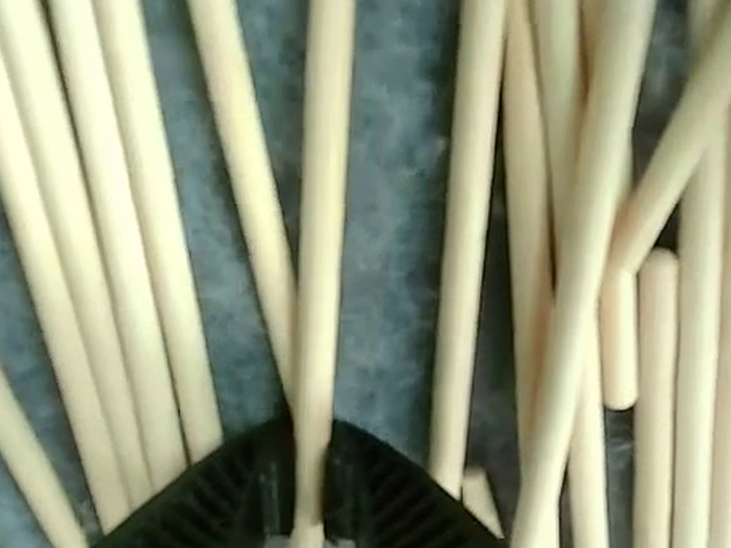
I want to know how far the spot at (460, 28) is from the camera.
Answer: ~9.7 cm
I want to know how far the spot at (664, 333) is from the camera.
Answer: ~10.7 cm
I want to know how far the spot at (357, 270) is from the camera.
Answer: ~10.8 cm
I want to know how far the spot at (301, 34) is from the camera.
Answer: ~9.8 cm
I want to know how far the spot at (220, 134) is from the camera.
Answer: ~10.0 cm
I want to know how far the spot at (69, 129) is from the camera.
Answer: ~9.8 cm
